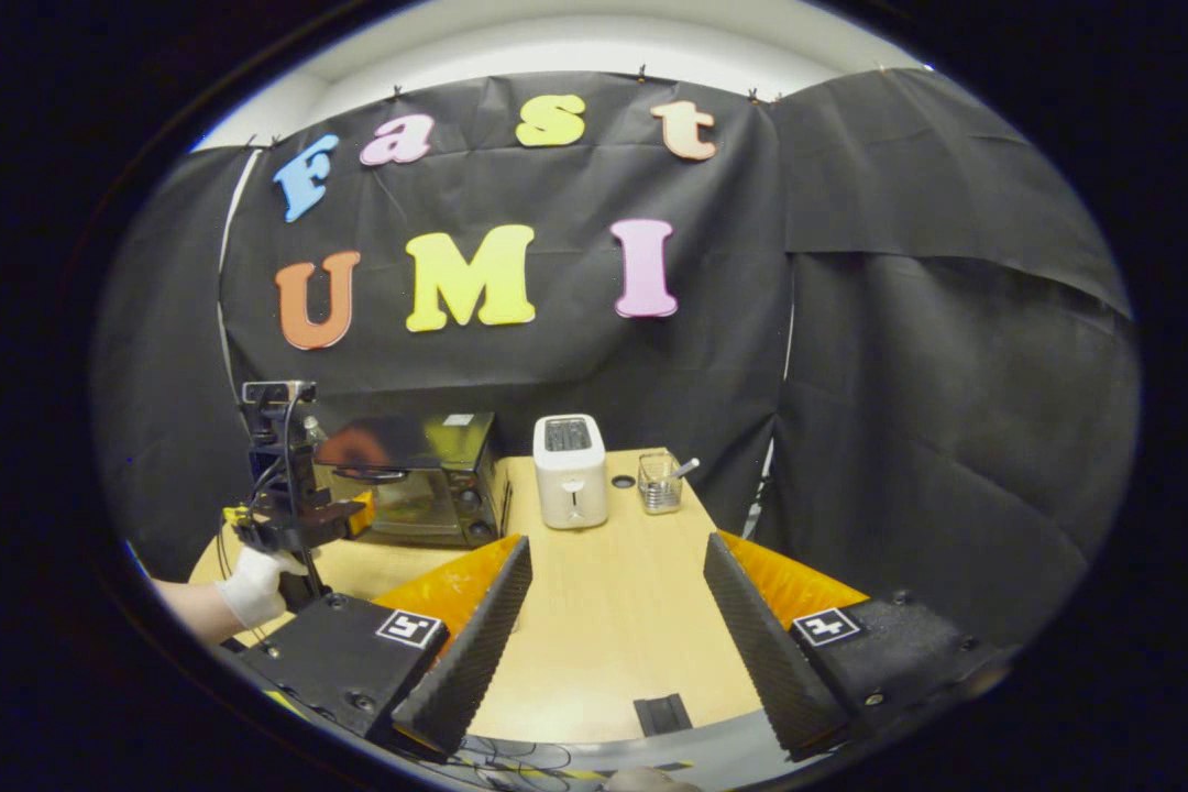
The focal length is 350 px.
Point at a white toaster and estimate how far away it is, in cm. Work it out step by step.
Pixel: (569, 449)
Edges: (537, 474), (604, 468)
Size in the image = sqrt((604 - 537)**2 + (474 - 468)**2) = 67 px
Actual size ~ 11.6 cm
Distance from the camera = focal length * actual size / size in the image = 350 * 11.6 / 67 = 60.6 cm
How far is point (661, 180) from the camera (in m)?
0.787
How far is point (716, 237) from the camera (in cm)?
85.5
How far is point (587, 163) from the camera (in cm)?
75.5
